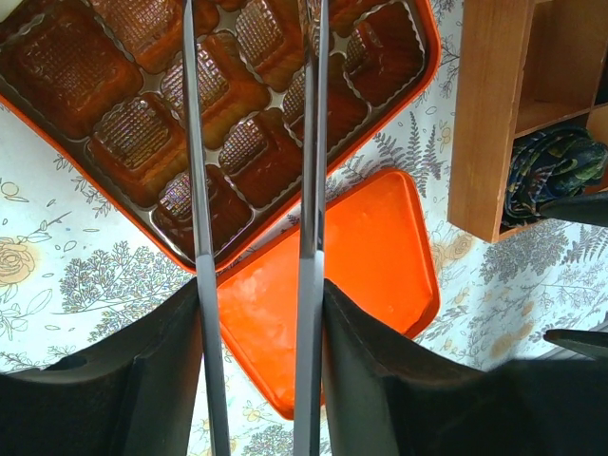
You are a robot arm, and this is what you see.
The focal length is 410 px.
Question: For the orange lid at pixel (379, 265) to have a larger x coordinate than the long metal tweezers at pixel (199, 206), which way must the x-axis increase across the image: left or right?
A) right
B) left
Answer: A)

Question: To bring the long metal tweezers at pixel (199, 206) horizontally closer to the orange lid at pixel (379, 265), is moving it rightward in the image the wrong way?
A) yes
B) no
Answer: B)

Question: If the camera may only move in a straight line, which of the long metal tweezers at pixel (199, 206) or the orange lid at pixel (379, 265) is the shorter trip to bump?
A) the long metal tweezers
B) the orange lid
Answer: A)

Question: If the right half of the photo were blacked out, could you still see the part of the tray at pixel (77, 62)?
A) yes
B) no
Answer: A)

